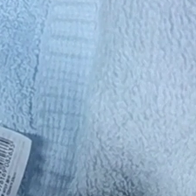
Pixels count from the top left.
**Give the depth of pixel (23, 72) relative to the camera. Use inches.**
4.3in.

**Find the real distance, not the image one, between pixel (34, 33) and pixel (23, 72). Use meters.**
0.015m.

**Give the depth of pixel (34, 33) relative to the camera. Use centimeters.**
10.9cm.

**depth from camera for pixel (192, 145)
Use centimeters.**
7.7cm.

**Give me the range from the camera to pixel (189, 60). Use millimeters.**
75mm.

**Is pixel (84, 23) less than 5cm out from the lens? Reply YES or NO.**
NO.

